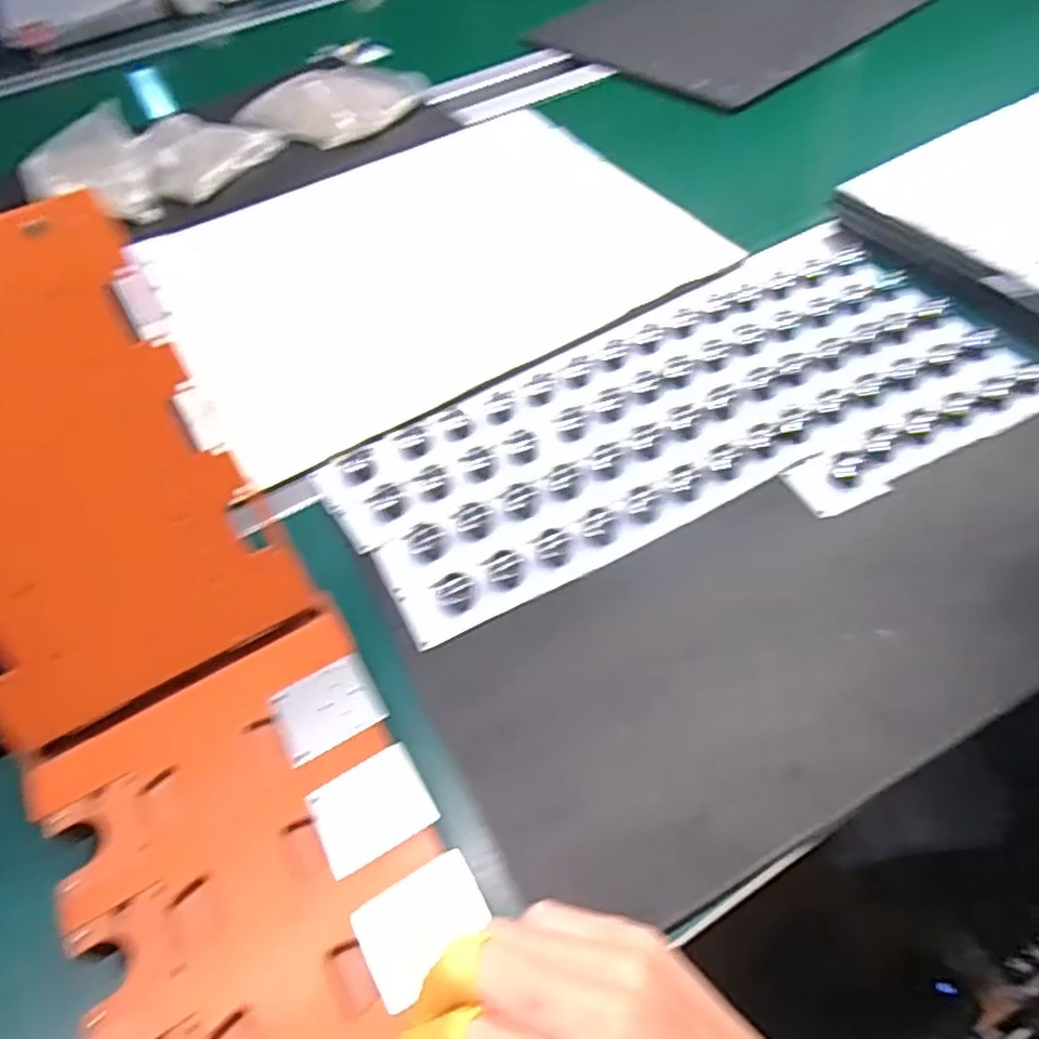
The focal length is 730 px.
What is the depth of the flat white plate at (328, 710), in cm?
38.3
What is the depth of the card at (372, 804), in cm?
34.8
